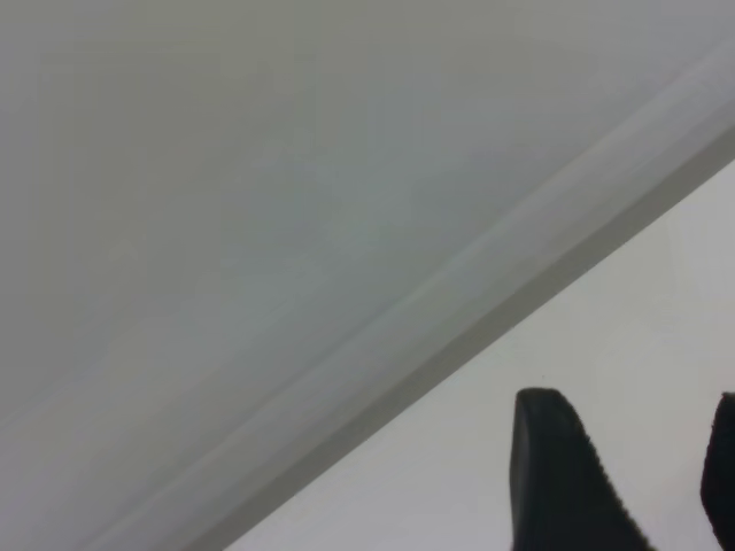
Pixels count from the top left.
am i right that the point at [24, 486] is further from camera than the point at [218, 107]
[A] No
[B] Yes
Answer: B
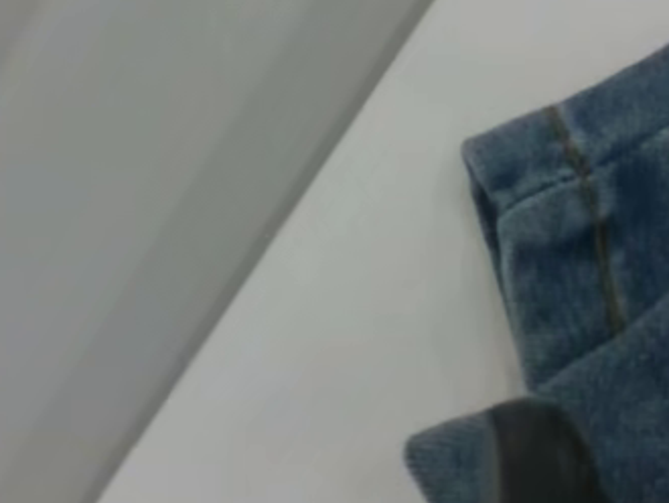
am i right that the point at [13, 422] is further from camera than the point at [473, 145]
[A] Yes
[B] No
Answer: A
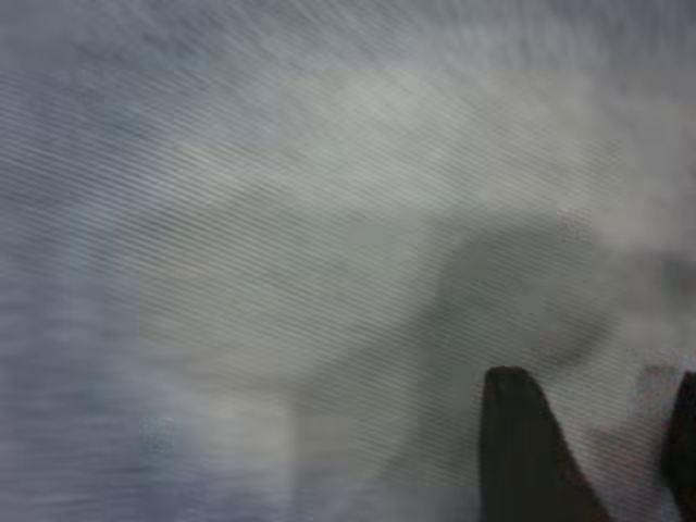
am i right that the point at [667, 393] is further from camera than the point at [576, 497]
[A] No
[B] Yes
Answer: B
